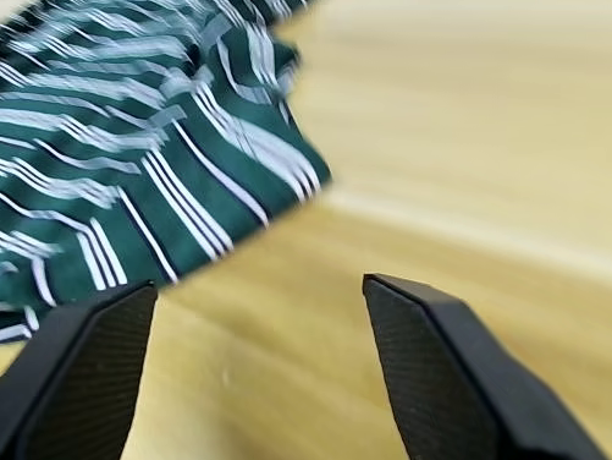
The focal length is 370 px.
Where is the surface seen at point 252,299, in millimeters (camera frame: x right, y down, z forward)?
(-20, 26, 135)

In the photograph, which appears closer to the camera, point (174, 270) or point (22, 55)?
point (174, 270)

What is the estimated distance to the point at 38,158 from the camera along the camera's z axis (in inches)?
7.66

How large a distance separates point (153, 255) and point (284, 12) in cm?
18.9

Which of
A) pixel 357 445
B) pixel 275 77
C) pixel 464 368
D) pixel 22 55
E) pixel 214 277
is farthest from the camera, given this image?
pixel 22 55

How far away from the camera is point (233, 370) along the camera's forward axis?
0.122 metres

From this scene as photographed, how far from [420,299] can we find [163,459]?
9.4 cm

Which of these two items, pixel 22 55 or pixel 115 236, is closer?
pixel 115 236

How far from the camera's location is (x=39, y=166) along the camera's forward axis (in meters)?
0.190

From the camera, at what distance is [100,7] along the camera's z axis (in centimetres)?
30.7

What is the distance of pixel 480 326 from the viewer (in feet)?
0.234

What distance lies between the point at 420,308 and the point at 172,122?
0.159 meters

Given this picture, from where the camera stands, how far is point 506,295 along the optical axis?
12.4cm

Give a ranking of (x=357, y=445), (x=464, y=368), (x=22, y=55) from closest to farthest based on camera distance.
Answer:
(x=464, y=368) < (x=357, y=445) < (x=22, y=55)

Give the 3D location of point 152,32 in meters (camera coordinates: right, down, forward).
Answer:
(-0.110, -0.141, 0.261)

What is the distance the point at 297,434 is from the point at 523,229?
102mm

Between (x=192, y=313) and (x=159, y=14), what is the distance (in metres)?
0.247

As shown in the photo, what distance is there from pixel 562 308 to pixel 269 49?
18.2 cm

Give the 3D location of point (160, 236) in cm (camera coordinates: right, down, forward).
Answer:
(-6.0, 0.3, 14.9)

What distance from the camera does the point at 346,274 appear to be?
13.5cm

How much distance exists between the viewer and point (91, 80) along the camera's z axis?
0.778 ft

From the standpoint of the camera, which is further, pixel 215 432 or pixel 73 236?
pixel 73 236

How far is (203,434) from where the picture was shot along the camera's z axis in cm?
11.2
